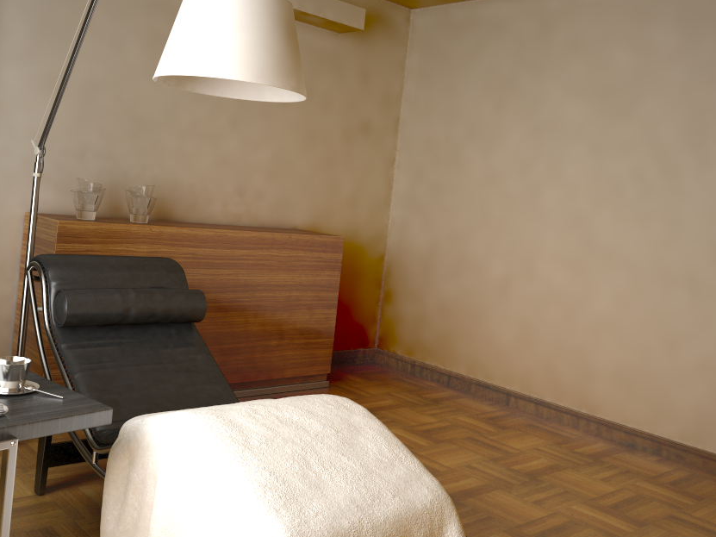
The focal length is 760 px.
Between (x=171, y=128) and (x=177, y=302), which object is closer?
(x=177, y=302)

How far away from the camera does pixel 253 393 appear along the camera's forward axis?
421cm

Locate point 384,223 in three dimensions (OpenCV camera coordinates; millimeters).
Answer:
(186, -314, 5292)

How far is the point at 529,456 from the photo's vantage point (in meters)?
3.66

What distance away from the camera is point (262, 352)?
419cm

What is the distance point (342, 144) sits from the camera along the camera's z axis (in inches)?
194

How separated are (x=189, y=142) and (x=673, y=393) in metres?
2.86

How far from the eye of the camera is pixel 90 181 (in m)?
3.52

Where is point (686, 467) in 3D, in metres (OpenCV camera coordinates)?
(1.59, 0.96, 3.74)

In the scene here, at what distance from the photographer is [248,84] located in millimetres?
2432

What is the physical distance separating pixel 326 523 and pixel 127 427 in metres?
0.75

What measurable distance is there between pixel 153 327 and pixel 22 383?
2.91 ft

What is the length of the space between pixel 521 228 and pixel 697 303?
1.11 m

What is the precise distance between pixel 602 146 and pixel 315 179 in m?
1.76

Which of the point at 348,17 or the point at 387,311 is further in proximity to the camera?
the point at 387,311

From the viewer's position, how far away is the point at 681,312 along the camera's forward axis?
3790 mm

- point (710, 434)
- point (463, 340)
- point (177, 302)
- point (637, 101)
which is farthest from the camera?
point (463, 340)

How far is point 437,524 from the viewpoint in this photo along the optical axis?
2025mm

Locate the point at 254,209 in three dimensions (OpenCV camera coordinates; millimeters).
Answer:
(-619, -357, 4549)

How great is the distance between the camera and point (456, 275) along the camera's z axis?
4869 mm

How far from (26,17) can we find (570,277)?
310 cm

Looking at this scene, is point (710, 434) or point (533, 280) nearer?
point (710, 434)

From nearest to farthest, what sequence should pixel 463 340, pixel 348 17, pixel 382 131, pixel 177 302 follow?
pixel 177 302, pixel 348 17, pixel 463 340, pixel 382 131
